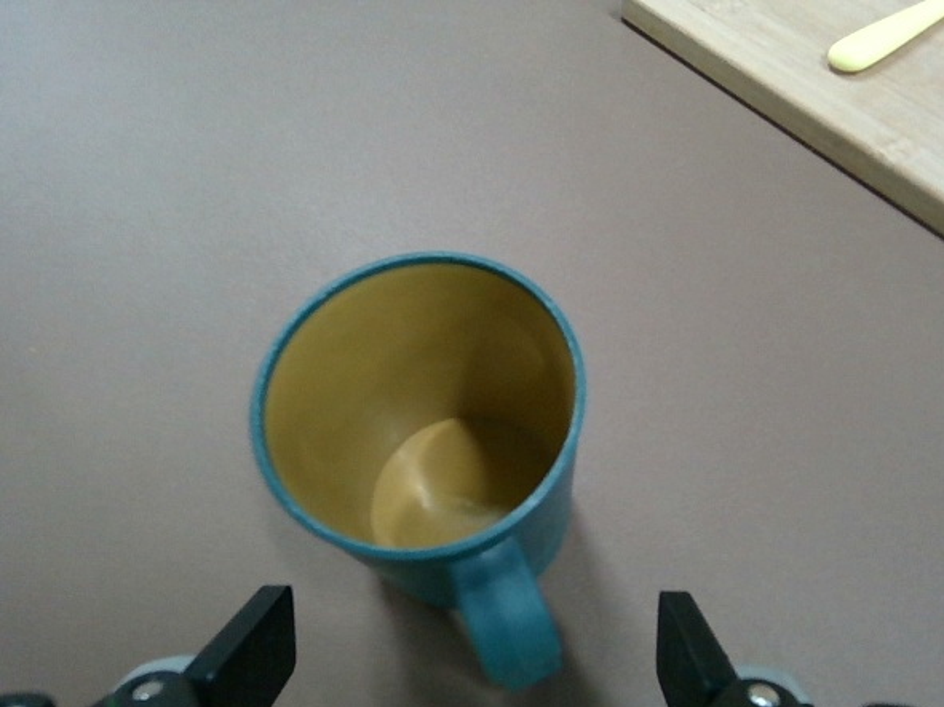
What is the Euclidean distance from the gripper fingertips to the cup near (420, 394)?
It measures 9.1 cm.

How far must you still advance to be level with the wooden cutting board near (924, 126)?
Approximately 14.5 cm.

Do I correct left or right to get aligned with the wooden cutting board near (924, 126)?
I'm going with right.

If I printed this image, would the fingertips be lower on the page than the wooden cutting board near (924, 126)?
Yes.

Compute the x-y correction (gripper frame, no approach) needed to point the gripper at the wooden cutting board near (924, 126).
Move the gripper 20.5 cm right and 17.6 cm up.

